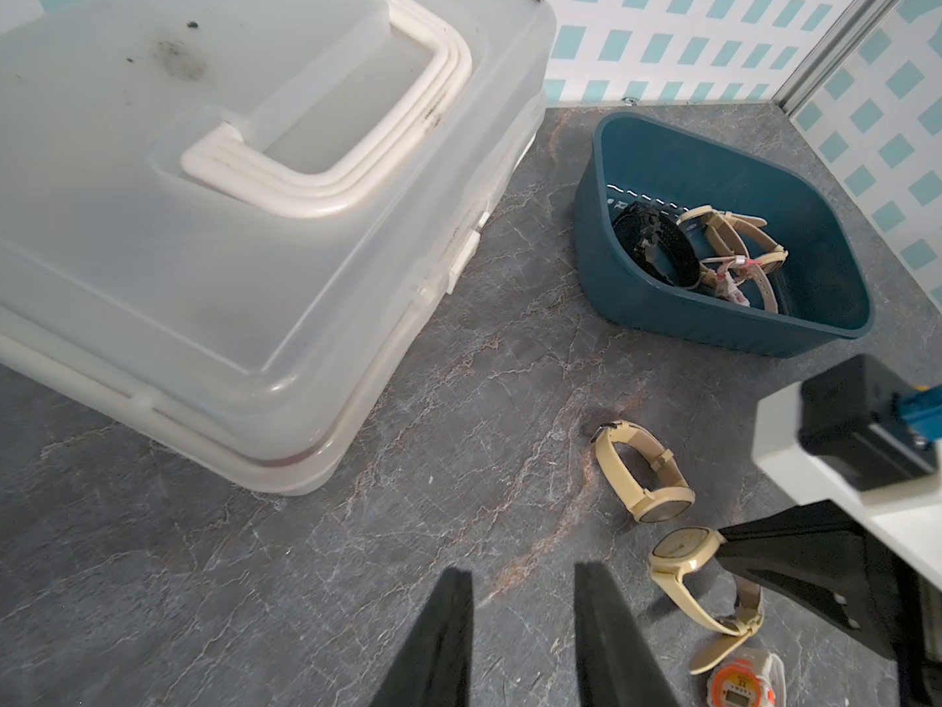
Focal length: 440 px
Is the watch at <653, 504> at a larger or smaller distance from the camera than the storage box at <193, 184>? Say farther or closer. farther
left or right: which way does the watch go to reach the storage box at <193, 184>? left
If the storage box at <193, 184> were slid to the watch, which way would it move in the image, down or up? down
